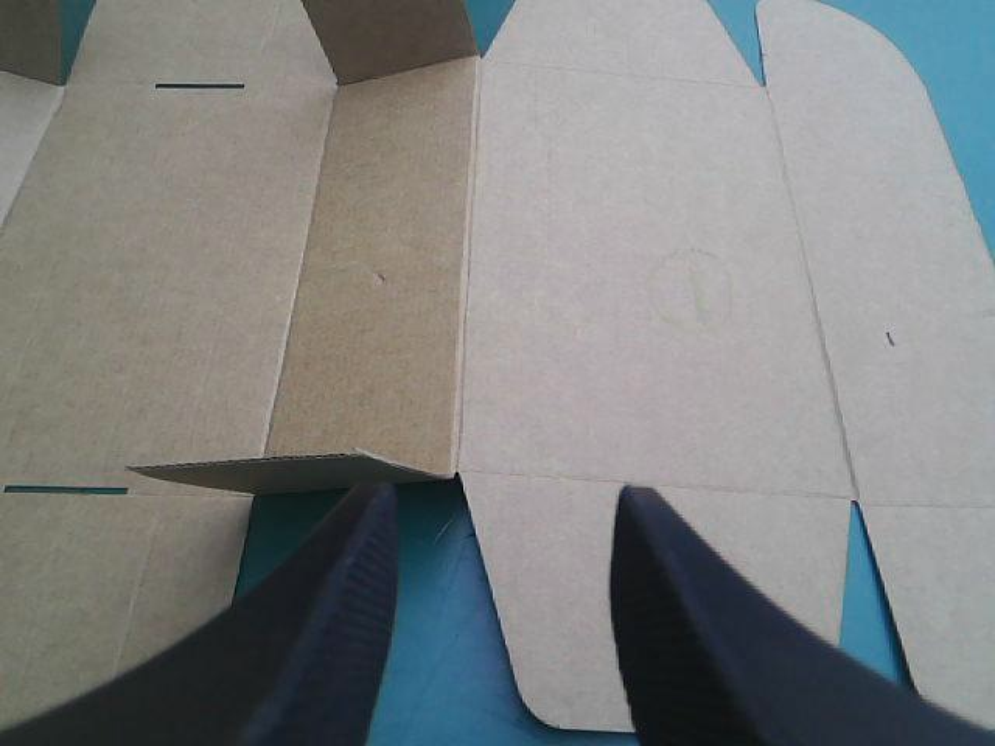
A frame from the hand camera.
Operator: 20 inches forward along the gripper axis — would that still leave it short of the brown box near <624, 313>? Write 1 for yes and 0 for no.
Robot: 0
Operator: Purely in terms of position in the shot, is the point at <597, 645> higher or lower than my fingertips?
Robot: lower
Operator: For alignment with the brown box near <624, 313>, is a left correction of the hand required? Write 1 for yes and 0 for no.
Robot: 0
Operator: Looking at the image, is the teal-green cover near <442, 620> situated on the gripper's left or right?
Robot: left
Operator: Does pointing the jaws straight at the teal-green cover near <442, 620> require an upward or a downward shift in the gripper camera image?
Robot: down
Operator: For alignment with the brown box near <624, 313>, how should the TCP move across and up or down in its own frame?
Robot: right: 2.6 inches and down: 2.3 inches
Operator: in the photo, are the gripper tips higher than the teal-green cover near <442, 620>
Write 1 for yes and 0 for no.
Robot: 1
